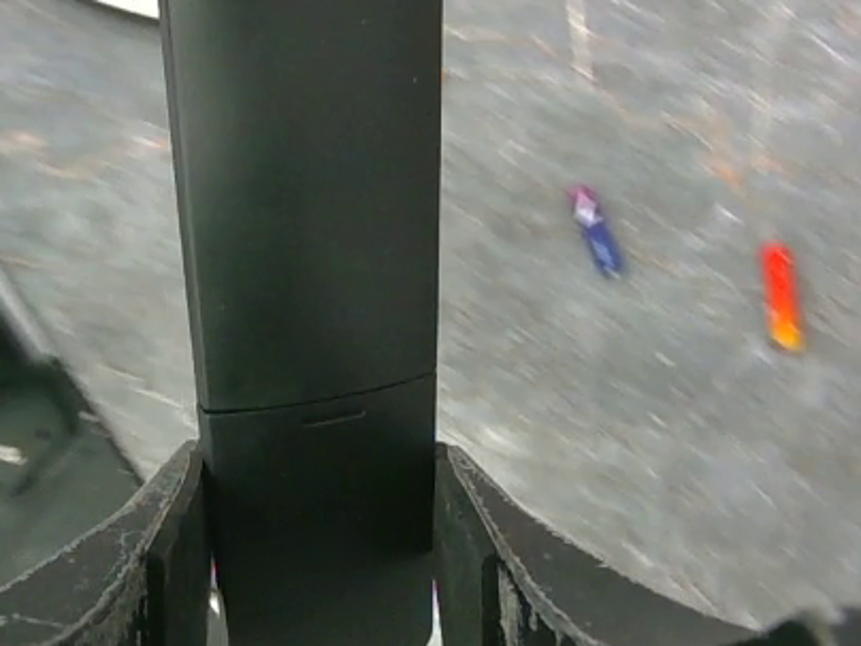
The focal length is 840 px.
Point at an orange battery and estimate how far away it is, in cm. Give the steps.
Position in the image: (781, 278)
Opposite edges: (775, 243), (788, 349)
Apparent size = sqrt((788 - 775)**2 + (349 - 243)**2) = 107 px
Real size ~ 4.4 cm
Distance from the camera = focal length * real size / apparent size = 840 * 4.4 / 107 = 34.5 cm
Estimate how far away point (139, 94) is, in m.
0.50
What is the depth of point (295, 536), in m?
0.13
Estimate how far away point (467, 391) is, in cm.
37.7
